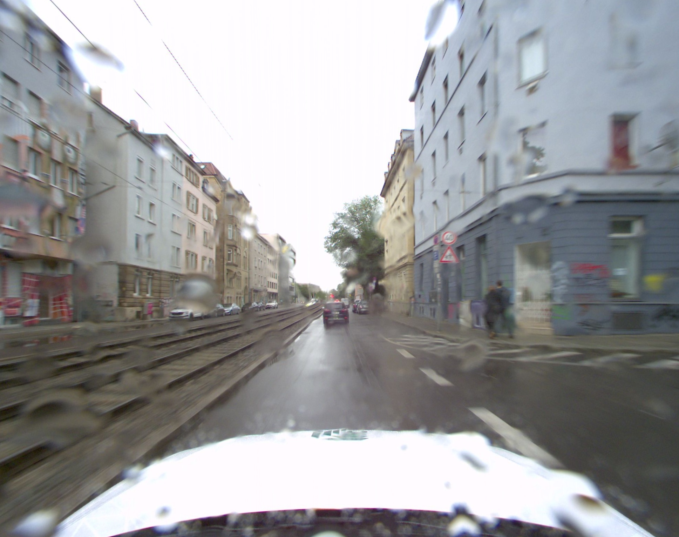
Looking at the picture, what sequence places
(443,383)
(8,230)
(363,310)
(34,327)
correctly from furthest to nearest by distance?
(363,310) > (34,327) > (8,230) > (443,383)

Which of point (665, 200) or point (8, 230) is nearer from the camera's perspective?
point (665, 200)

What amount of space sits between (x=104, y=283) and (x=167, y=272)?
6.49m

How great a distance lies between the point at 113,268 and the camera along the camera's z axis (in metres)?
26.5

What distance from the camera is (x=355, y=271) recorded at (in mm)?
57839

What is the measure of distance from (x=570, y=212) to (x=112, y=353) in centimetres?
1525

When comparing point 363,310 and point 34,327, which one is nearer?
point 34,327

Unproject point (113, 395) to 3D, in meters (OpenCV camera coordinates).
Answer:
(-3.90, 2.15, 5.63)

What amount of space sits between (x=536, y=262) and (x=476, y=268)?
2.37m

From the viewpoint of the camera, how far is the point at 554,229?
38.3 feet

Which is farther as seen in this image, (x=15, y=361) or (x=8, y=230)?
(x=8, y=230)

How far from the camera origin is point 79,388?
5.54m

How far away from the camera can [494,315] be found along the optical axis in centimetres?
1114

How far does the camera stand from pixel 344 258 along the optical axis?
198ft

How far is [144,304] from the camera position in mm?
28357

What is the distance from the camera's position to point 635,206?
11401 millimetres

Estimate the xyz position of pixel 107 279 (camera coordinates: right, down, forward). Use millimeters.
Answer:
(-18234, 910, 26417)

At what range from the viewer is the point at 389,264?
132 feet

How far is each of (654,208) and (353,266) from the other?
48.0 metres

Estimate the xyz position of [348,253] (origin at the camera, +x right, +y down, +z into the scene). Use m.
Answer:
(1.55, -2.55, 61.60)

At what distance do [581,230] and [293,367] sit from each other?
33.4ft

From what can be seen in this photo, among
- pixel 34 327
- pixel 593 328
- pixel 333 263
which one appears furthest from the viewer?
pixel 333 263

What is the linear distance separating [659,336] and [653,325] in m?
0.64
